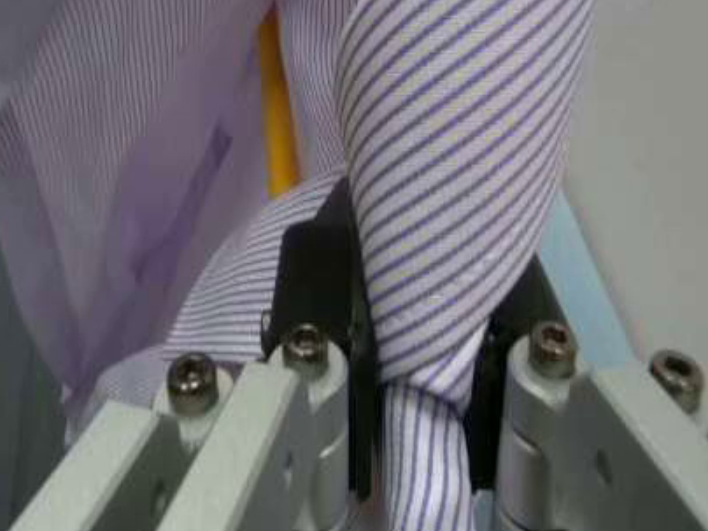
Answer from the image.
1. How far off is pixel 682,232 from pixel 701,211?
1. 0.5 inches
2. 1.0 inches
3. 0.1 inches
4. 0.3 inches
2.
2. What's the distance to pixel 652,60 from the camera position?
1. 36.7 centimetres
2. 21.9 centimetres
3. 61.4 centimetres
3.
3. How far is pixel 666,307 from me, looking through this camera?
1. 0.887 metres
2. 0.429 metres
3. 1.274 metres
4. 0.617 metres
4.
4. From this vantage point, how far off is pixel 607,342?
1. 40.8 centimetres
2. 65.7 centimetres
2.
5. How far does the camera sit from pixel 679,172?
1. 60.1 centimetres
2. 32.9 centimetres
1.
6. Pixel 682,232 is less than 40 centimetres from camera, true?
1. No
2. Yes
1.
